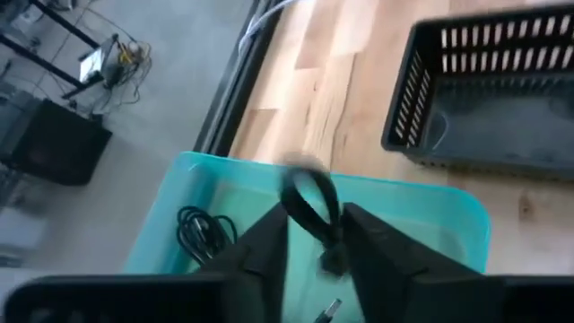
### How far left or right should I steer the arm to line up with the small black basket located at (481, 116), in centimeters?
13 centimeters to the right

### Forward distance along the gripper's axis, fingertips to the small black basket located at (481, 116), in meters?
About 0.12 meters

